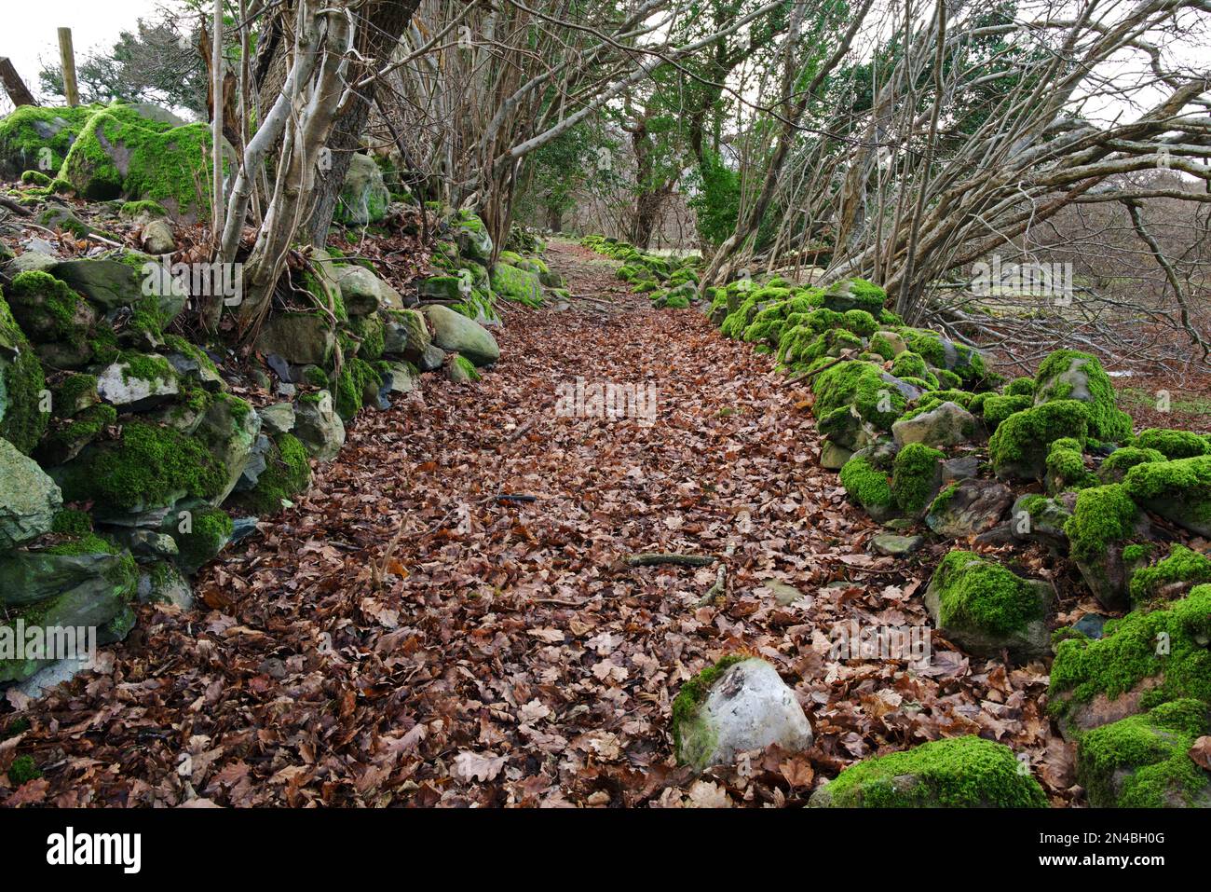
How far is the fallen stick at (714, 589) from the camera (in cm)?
447.7
